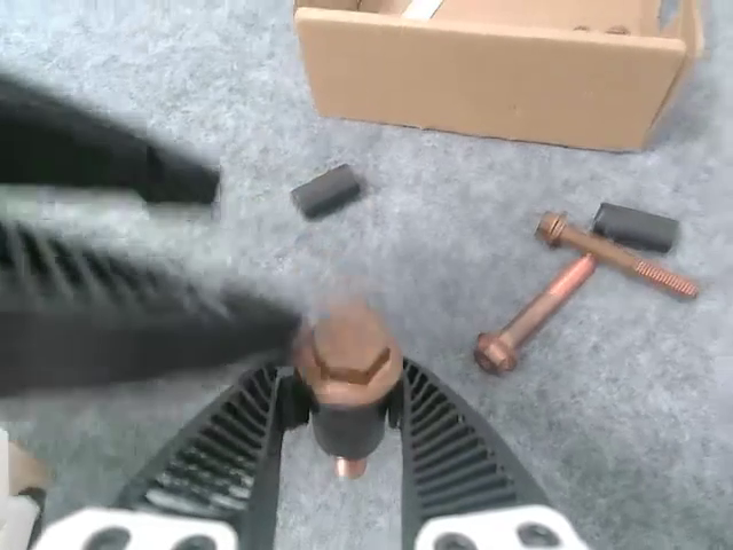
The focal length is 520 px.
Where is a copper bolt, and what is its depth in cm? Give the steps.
Position in the image: (556, 232)
Edge pixels: (541, 221), (686, 297)
Size in the image = sqrt((686 - 541)**2 + (297 - 221)**2) = 164 px
Physical size ~ 7.3 cm
Depth = focal length * physical size / size in the image = 520 * 7.3 / 164 = 23.1 cm
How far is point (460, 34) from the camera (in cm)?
24.5
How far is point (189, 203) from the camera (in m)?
0.11
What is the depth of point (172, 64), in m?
0.35
